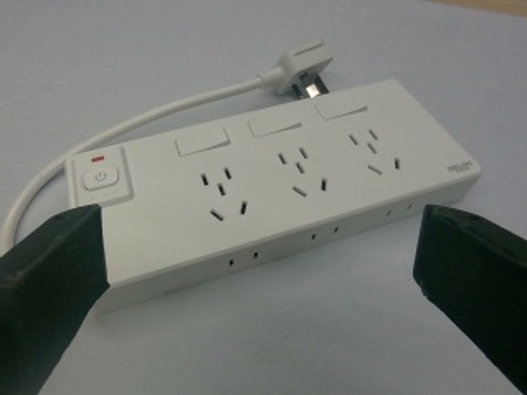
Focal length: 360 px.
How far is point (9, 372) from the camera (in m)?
0.062
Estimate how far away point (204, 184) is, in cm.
18.7
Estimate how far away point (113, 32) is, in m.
0.321
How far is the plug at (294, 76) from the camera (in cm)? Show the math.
Actual span ≈ 4.5 cm
Edge pixels: (265, 87), (326, 65)
Span in pixels = √((326 − 265)² + (87 − 65)²) = 65 px
Distance from the camera = focal length × actual span / span in pixels = 360 × 4.5 / 65 = 24.9 cm
